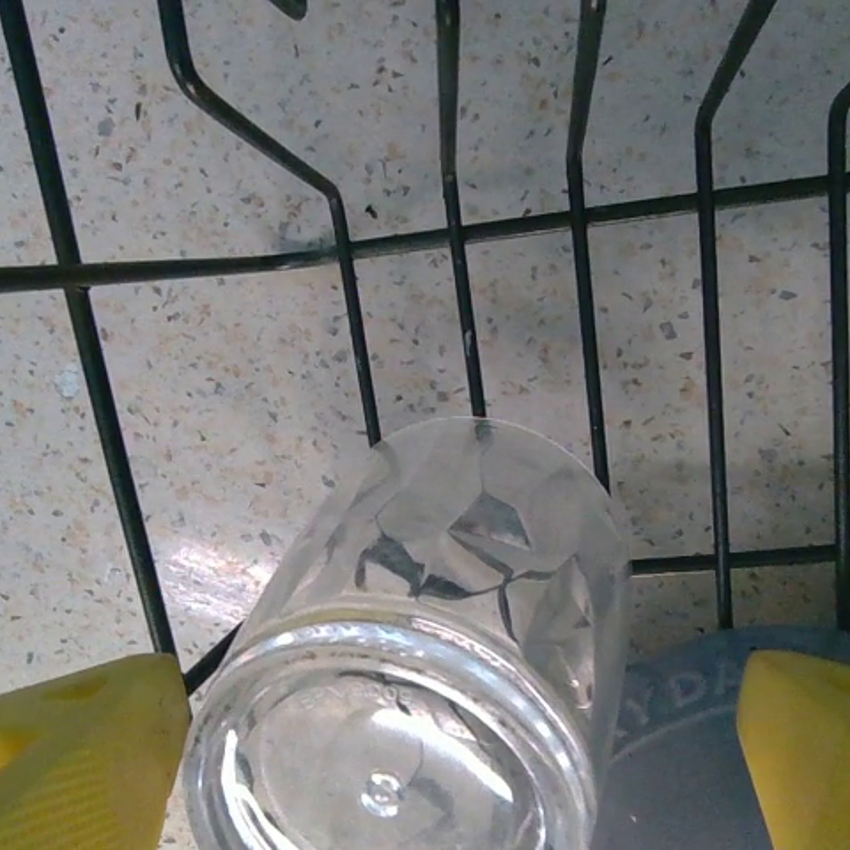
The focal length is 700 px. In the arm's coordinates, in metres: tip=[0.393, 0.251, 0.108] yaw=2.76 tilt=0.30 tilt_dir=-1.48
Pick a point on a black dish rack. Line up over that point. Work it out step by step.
Black dish rack: pixel (71, 275)
Spot straight below the gripper: (460, 689)
Error right in the picture ≈ -0.070 m
Error up in the picture ≈ 0.056 m
Picture right, in the arm's axes = (cos(yaw), sin(yaw)) = (cos(2.76), sin(2.76)) = (-0.928, 0.372)
Picture up, in the arm's axes = (-sin(yaw), cos(yaw)) = (-0.372, -0.928)
Move = error right × picture right + error up × picture up = -0.070 × (-0.928, 0.372) + 0.056 × (-0.372, -0.928) = (0.044, -0.078) m
Target = tip + move = (0.393, 0.251) + (0.044, -0.078) = (0.437, 0.173) m
Length of the move = √(0.044² + (-0.078)²) = 0.090 m
Lined up before moving (within 0.02 m)? 0.090 ≥ 0.02, so no
